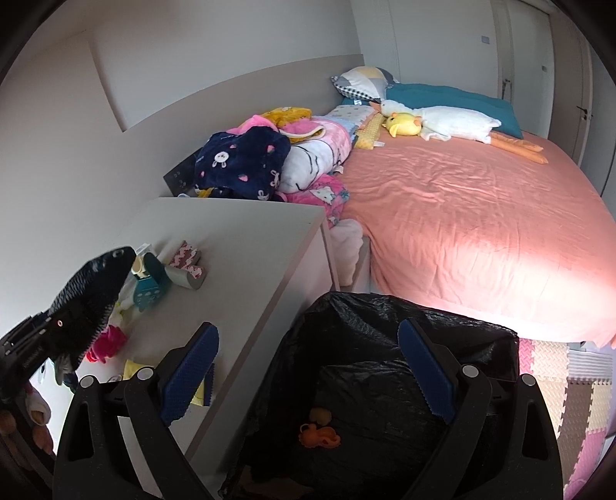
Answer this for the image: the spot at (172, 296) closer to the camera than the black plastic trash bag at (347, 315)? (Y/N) Y
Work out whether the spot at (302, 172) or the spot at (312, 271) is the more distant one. the spot at (302, 172)
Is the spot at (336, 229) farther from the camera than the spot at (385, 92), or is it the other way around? the spot at (385, 92)
